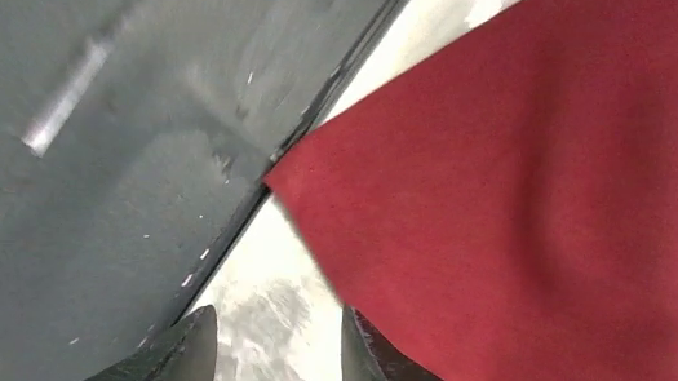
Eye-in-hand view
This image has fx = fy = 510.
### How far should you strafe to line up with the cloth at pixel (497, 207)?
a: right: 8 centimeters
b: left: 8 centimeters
a

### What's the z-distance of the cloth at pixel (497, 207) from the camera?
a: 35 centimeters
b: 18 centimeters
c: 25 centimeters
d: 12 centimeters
b

